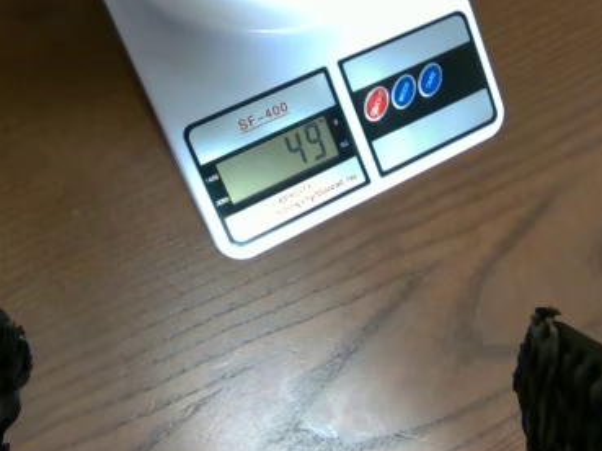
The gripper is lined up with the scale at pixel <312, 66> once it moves 1.5 centimetres to the right and 0.9 centimetres up.
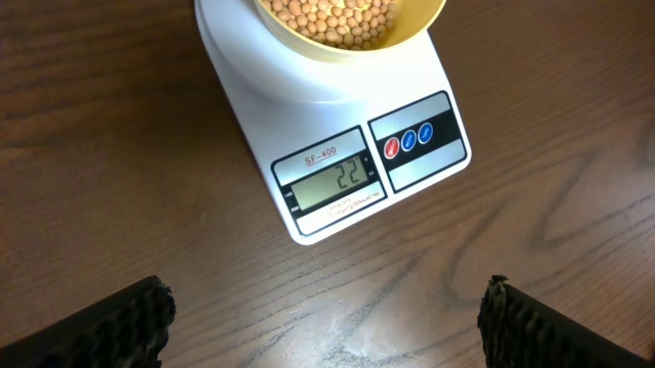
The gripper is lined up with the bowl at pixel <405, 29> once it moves 4.3 centimetres to the right and 6.9 centimetres up.
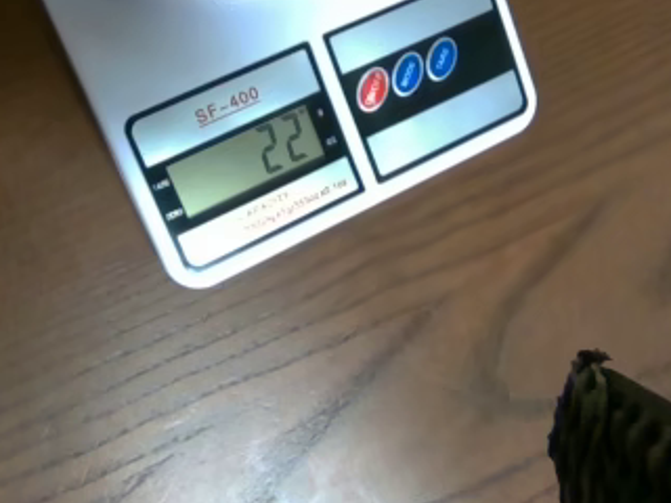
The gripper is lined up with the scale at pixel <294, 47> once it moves 1.6 centimetres to the right and 0.7 centimetres up.
